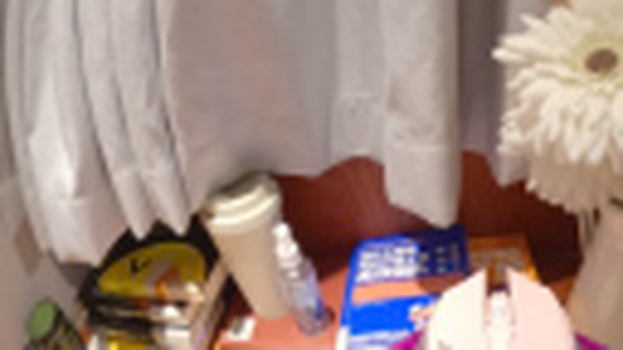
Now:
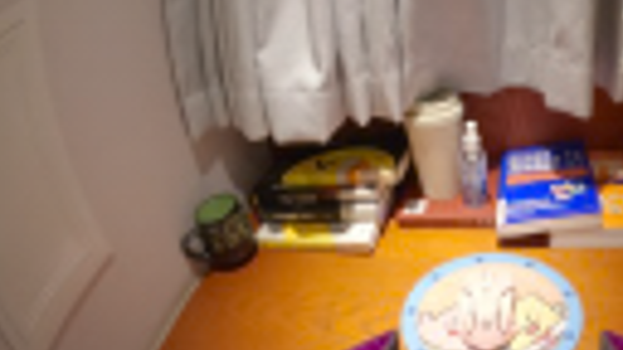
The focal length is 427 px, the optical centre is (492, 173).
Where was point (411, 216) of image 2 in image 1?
[235, 342]
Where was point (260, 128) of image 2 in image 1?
[42, 239]
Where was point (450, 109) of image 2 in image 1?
[256, 205]
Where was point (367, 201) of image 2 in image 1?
[177, 326]
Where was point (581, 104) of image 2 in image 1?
[435, 204]
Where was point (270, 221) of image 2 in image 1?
[97, 333]
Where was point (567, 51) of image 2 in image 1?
[405, 118]
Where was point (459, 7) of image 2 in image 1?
[251, 51]
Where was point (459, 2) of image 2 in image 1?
[250, 43]
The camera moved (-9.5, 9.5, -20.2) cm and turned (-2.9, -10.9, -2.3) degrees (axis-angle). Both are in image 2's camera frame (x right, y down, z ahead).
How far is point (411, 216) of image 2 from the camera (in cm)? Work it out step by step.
In image 1: (235, 342)
Lens distortion: too large to triangulate
Depth by eye ~ 64.7 cm
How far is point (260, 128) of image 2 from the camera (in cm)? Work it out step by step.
In image 1: (42, 239)
Lens distortion: too large to triangulate
Depth by eye ~ 50.8 cm
